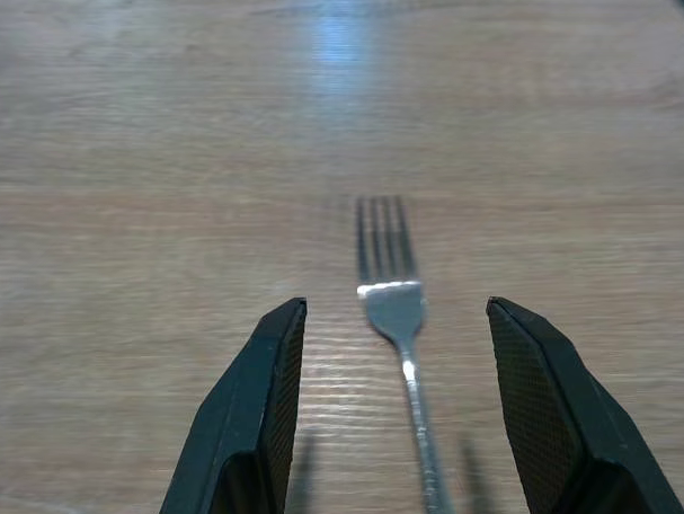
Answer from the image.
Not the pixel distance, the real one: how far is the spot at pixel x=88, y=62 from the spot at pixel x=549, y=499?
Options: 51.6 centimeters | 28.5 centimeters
28.5 centimeters
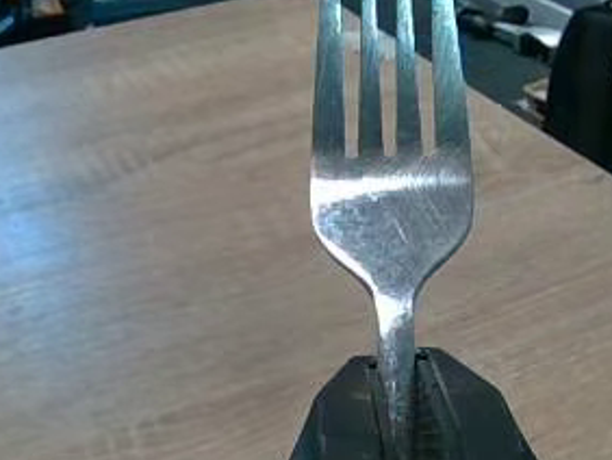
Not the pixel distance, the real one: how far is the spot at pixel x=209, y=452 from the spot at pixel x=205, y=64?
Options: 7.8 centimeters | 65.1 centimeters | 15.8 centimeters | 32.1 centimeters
32.1 centimeters
